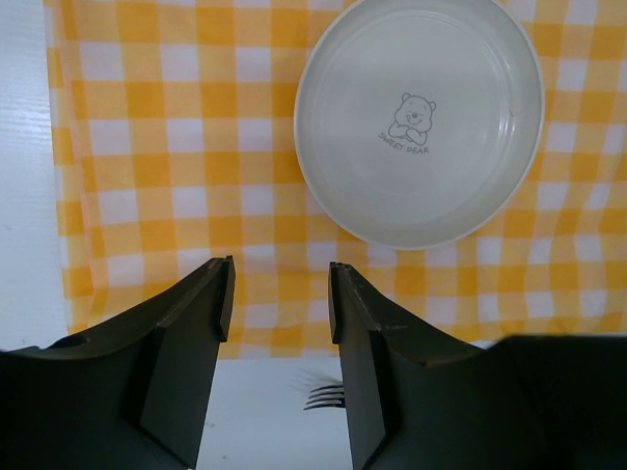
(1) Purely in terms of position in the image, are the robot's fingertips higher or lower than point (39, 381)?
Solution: In the image, the robot's fingertips appear higher than point (39, 381).
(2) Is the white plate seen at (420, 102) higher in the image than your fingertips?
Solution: Yes.
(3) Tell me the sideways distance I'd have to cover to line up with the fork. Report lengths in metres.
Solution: Maybe 0.038 m to the right.
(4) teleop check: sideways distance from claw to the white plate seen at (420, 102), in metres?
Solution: My estimate is 0.104 m to the right.
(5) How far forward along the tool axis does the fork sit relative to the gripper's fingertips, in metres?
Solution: The fork: 0.037 m.
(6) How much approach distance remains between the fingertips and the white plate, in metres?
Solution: Something like 0.198 m.
